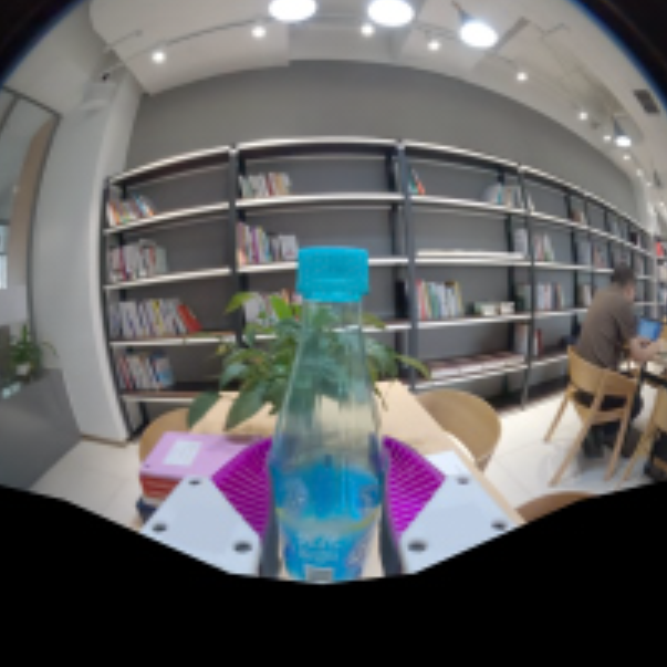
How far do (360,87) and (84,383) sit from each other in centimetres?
321.3

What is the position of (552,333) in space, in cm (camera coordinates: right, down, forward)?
(218.1, 2.8, 225.8)

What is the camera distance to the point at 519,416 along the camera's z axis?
1973 mm

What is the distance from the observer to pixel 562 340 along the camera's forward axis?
7.471 ft

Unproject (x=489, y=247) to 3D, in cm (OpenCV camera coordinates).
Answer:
(127.3, -68.4, 203.5)

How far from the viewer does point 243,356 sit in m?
0.542

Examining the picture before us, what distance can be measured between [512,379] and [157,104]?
13.543 feet

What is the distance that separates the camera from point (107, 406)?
1618 mm

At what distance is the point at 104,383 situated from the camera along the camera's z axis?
1.586 meters

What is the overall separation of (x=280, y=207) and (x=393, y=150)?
89.9 cm

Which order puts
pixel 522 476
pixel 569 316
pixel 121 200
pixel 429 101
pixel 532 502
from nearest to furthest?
1. pixel 532 502
2. pixel 522 476
3. pixel 121 200
4. pixel 429 101
5. pixel 569 316

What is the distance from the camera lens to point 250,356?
0.548 meters

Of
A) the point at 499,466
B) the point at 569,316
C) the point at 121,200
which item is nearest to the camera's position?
the point at 499,466

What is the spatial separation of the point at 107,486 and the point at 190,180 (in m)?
2.237

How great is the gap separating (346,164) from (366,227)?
1.648ft

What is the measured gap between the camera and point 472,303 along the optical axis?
2.108 meters

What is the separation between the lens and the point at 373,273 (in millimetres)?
2021

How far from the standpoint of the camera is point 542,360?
1.976 metres

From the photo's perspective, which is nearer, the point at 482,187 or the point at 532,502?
the point at 532,502

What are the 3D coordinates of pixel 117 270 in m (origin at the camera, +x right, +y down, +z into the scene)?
(-1.550, -0.438, 1.621)

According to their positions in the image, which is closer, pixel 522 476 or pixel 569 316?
pixel 522 476

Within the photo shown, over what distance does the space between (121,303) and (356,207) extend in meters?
1.860
